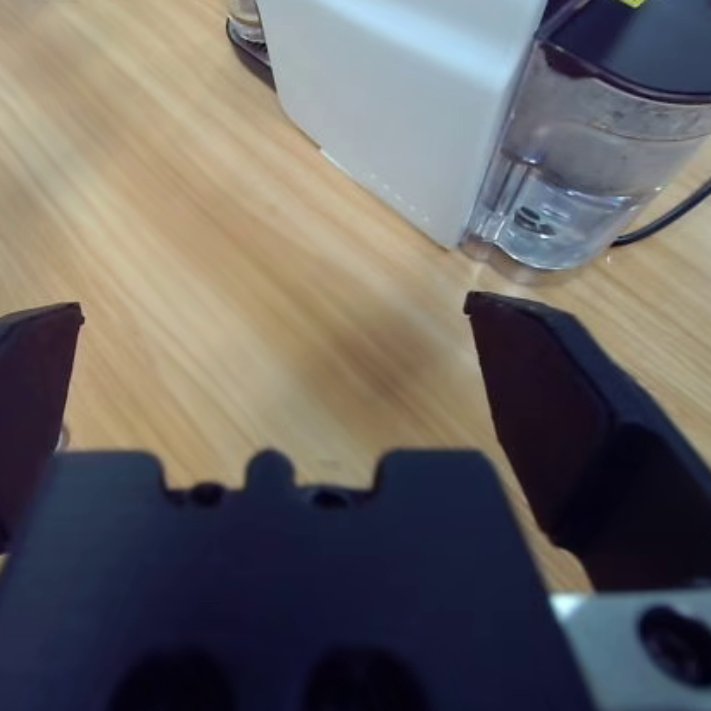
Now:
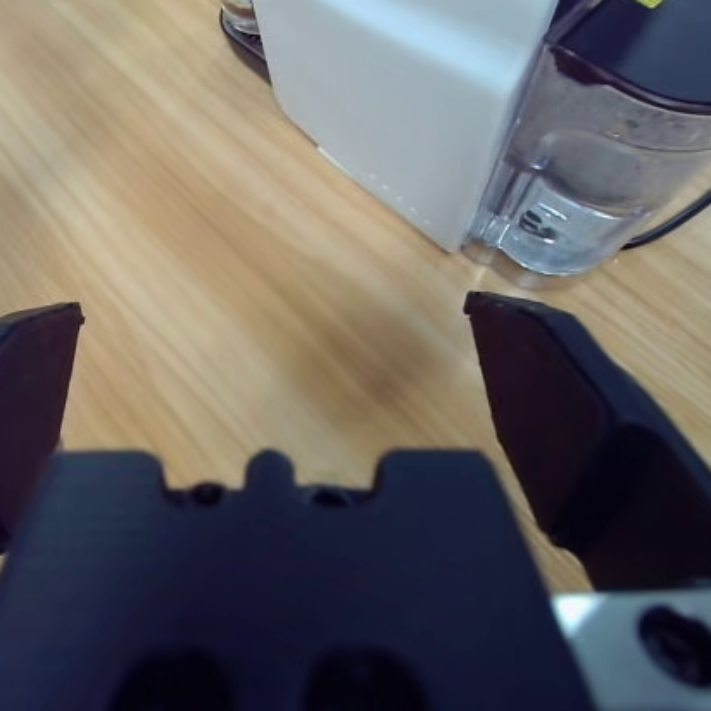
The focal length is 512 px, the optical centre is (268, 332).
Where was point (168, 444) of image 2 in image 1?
[175, 436]
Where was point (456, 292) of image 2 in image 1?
[455, 289]
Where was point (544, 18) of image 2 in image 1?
[534, 17]
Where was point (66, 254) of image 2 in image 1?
[74, 252]
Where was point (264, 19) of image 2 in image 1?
[268, 28]
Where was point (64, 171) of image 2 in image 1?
[74, 172]
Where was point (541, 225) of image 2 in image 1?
[538, 222]
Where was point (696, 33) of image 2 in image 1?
[677, 30]
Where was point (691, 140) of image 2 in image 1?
[673, 129]
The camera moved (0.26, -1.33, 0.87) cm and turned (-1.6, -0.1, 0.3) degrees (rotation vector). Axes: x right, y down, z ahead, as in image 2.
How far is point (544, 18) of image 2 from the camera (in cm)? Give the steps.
In image 1: (534, 17)
Lens distortion: small
Without the rotation = (534, 17) rotated by (1.6, 0.1, -0.3) degrees = (538, -5)
Parallax in y = -5 − 18 = -23 px
Pixels from centre = -5 − 332 = -337 px
Depth = (focal length × move down − pixels from centre × move ahead) ÷ parallax = (512 × (-1.33) − (-337) × 0.87) ÷ (-23) = (-680.96 − (-293.19)) ÷ (-23) = -387.77 ÷ (-23) = 16.9 cm
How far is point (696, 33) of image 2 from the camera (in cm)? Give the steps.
In image 1: (677, 30)
Lens distortion: too large to triangulate
Depth by eye ≈ 16.1 cm
